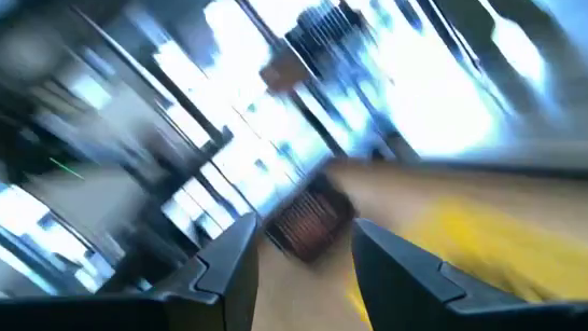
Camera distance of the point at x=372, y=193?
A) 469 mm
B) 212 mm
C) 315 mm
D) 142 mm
A) 469 mm
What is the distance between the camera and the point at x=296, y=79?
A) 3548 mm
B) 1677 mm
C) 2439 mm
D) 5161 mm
C) 2439 mm
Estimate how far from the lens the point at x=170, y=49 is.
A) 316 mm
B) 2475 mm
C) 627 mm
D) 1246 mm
B) 2475 mm
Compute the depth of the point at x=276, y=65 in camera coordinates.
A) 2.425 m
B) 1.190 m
A) 2.425 m
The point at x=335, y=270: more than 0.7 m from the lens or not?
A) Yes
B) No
B) No
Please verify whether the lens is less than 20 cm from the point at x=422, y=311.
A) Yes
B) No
A) Yes
